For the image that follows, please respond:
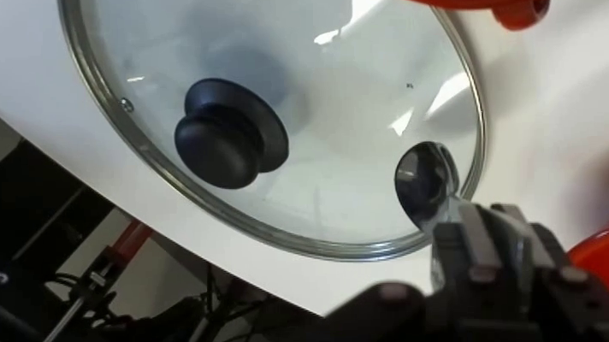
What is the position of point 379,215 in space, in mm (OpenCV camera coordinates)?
(46, 27, 377)

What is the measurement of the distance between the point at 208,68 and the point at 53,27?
0.110m

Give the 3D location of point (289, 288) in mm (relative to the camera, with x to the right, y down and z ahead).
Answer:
(-11, 91, 490)

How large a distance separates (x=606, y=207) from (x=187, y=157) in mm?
212

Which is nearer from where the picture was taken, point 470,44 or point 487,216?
point 487,216

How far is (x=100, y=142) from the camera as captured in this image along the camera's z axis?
0.463 meters

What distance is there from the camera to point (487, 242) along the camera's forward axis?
0.143 meters

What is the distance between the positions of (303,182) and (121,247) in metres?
0.252

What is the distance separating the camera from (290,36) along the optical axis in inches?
12.31

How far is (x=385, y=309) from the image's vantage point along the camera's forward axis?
11.4cm

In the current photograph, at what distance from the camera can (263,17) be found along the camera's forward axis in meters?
0.313

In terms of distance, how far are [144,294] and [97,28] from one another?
1.739 m

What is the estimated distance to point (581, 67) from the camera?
0.256m

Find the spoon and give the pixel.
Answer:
(425,181)

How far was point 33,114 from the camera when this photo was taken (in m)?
0.478

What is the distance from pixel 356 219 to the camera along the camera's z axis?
15.40 inches

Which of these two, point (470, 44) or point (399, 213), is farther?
point (399, 213)
